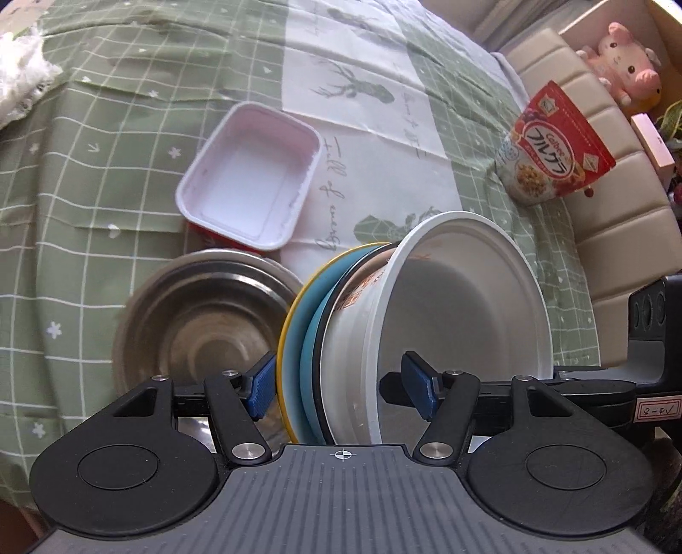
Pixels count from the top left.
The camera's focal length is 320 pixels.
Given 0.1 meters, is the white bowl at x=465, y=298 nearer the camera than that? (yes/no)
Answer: no
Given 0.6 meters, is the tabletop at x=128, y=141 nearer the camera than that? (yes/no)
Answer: yes
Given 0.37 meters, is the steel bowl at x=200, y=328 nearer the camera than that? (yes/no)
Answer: yes
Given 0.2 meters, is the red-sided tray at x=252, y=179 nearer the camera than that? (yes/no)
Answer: no
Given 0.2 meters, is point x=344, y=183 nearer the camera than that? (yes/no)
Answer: no
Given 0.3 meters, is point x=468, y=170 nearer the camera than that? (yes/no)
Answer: no
